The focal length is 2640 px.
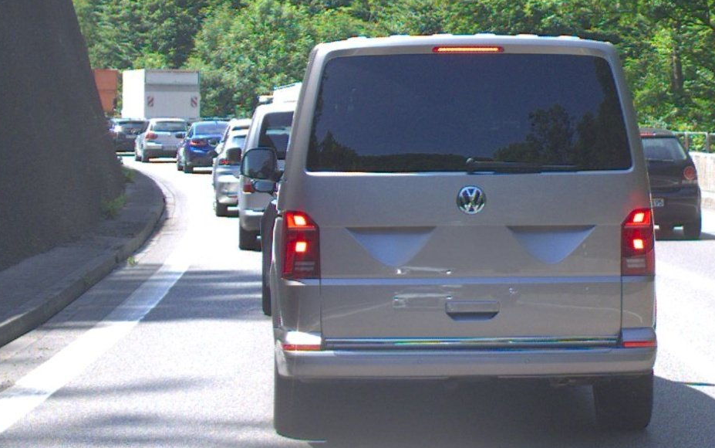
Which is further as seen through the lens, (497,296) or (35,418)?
(35,418)

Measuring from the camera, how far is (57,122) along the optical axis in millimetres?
32041

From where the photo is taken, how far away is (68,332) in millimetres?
19432

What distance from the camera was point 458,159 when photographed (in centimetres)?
1203

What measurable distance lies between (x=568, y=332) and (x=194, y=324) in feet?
27.9

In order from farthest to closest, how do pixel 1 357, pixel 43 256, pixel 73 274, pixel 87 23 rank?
pixel 87 23 > pixel 43 256 > pixel 73 274 > pixel 1 357

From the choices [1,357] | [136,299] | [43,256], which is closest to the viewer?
[1,357]

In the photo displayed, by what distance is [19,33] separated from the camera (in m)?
30.5

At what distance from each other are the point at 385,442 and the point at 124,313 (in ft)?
28.2

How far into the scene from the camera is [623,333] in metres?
12.0

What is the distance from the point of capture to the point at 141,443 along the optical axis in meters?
12.4

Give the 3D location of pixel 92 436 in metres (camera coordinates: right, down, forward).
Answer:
(-1.28, 1.02, 12.88)

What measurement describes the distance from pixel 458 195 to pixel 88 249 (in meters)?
17.2

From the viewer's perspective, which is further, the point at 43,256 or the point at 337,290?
the point at 43,256

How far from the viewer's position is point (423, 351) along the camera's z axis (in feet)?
39.2

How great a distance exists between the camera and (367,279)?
12.0m

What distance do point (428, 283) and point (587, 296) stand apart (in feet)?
2.38

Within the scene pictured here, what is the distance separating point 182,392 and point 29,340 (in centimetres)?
382

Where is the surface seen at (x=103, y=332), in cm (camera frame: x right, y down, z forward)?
(-185, 78, 1939)

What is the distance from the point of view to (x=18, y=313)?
64.3 ft

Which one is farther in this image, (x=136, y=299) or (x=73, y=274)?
(x=73, y=274)

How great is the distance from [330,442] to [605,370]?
1478mm

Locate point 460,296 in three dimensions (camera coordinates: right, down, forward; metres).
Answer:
(0.47, 0.32, 11.93)
